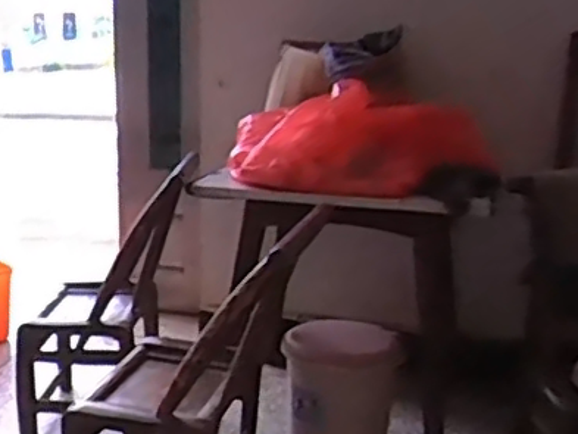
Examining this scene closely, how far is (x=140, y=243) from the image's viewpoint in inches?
78.25

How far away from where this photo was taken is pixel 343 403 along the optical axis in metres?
1.800

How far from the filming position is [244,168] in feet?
6.015

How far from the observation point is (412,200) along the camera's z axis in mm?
1613

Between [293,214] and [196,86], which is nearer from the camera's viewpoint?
[293,214]

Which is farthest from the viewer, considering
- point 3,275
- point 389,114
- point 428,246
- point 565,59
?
point 3,275

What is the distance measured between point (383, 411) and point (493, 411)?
0.290 meters

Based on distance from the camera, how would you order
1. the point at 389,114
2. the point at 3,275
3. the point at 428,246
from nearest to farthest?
the point at 389,114 → the point at 428,246 → the point at 3,275

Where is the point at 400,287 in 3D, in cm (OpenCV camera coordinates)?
(26.8, 17.5, 207.8)

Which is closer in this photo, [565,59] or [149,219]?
[149,219]

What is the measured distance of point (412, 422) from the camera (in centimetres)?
207.1

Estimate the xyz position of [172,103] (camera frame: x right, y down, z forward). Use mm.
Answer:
(-415, -403, 2912)

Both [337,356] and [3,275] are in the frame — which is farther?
[3,275]

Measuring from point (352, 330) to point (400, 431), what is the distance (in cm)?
36.2

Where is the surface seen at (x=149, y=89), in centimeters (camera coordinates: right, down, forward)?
(-49.8, -45.6, 290.2)

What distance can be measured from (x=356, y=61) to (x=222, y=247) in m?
0.768

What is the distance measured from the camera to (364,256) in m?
2.112

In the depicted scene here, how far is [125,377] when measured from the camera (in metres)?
1.730

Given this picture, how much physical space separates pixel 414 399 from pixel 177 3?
62.45 inches

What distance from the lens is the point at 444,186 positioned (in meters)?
1.624

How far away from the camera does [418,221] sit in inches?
65.81

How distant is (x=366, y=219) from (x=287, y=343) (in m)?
0.345

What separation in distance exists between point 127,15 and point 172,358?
151.4 cm
